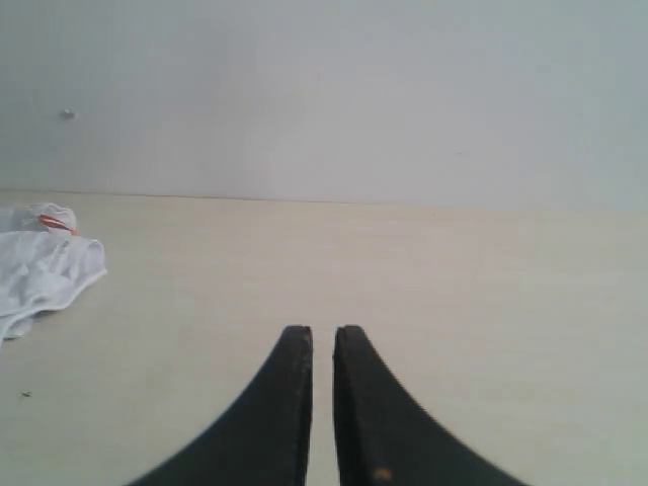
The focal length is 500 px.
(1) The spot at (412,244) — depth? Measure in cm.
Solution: 61.8 cm
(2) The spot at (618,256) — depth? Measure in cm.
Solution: 59.1 cm
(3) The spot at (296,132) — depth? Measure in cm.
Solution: 67.4 cm
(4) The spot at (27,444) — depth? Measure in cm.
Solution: 36.9 cm
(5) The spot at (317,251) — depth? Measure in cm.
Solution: 60.2 cm
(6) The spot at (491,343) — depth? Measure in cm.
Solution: 46.2 cm
